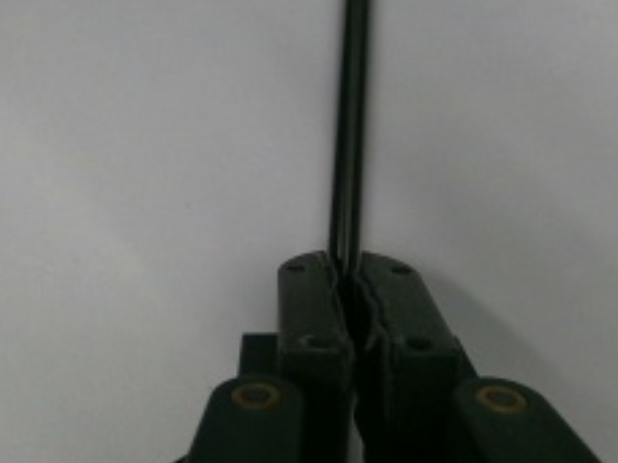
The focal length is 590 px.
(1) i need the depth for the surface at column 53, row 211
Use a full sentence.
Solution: From the lens, the surface at column 53, row 211 is about 11.2 centimeters away.
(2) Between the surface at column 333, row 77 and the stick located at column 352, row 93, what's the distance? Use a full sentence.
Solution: The surface at column 333, row 77 and the stick located at column 352, row 93 sit about 0.5 centimeters from each other.
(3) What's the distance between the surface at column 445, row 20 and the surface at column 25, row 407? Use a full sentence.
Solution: Measured point to point, the surface at column 445, row 20 and the surface at column 25, row 407 are 10.9 centimeters apart.
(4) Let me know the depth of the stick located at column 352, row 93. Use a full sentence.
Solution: The stick located at column 352, row 93 lies at roughly 11.5 centimeters from the camera.
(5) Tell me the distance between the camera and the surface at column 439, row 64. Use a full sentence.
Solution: The surface at column 439, row 64 is at a depth of 11.7 centimeters.
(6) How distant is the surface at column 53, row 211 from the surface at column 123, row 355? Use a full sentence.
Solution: A straight line from the surface at column 123, row 355 to the surface at column 53, row 211 would be 3.1 centimeters long.
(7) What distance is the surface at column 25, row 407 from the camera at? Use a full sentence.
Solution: The depth of the surface at column 25, row 407 is 10.6 centimeters.
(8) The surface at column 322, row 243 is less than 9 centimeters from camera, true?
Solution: No
